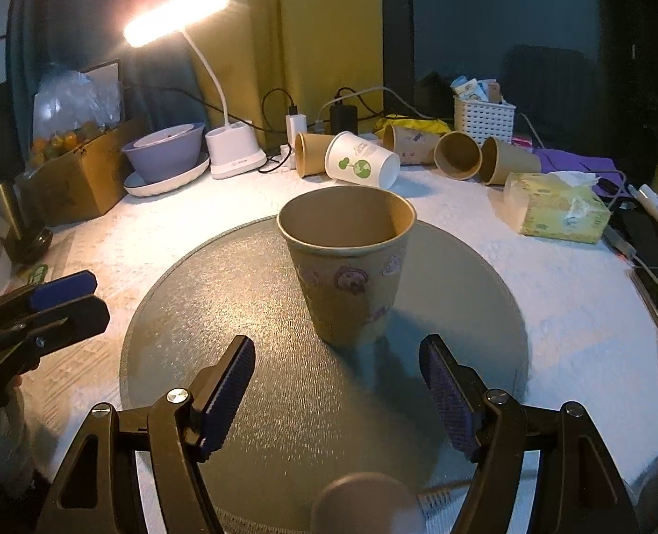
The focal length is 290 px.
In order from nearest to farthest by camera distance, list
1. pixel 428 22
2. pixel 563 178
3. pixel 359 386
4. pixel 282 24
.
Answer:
1. pixel 359 386
2. pixel 563 178
3. pixel 282 24
4. pixel 428 22

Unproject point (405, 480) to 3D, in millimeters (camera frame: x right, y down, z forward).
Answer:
(37, 105, 109)

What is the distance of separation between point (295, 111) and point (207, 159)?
7.07 inches

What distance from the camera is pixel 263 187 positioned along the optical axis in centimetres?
40.3

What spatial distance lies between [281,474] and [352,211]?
15.6cm

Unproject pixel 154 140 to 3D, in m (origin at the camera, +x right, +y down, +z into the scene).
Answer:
(-0.334, -0.238, 0.438)

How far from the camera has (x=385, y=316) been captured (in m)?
0.166

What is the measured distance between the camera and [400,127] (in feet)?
1.303

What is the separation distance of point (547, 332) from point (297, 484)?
19.6 cm

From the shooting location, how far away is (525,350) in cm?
15.7

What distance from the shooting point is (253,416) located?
0.144m

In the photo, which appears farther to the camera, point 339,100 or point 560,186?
point 339,100

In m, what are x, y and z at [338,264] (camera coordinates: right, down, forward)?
(0.004, -0.001, 0.126)

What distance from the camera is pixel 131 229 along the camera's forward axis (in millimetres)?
335

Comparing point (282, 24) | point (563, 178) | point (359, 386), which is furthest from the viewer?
point (282, 24)

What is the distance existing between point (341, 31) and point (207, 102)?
27.7 cm

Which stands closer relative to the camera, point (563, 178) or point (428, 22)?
point (563, 178)

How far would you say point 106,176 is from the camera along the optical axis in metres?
0.379

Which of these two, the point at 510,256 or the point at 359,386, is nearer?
the point at 359,386

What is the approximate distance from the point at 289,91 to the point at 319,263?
452 mm

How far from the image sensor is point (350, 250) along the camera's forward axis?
0.120m

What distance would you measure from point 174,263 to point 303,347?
178mm

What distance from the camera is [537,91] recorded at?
0.502 metres
